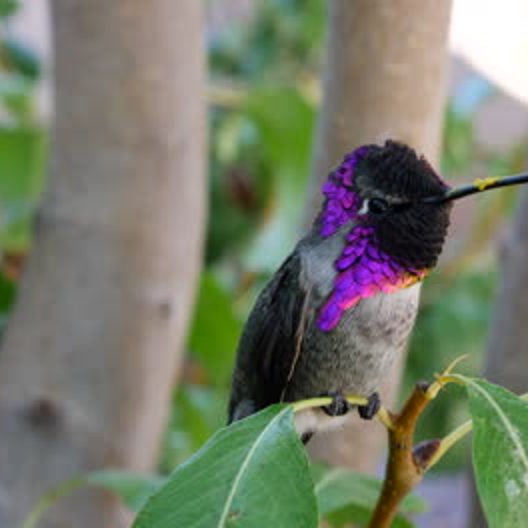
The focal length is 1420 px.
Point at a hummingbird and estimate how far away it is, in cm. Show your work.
Location: (349, 289)
Opposite edges: (233, 421), (425, 161)
Apparent span = √((425 − 233)² + (421 − 161)²) = 323 px
True span ≈ 4.4 cm
Distance from the camera = focal length × true span / apparent span = 1420 × 4.4 / 323 = 19.3 cm
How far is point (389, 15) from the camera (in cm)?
22.3
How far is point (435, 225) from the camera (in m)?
0.181
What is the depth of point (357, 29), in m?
0.228
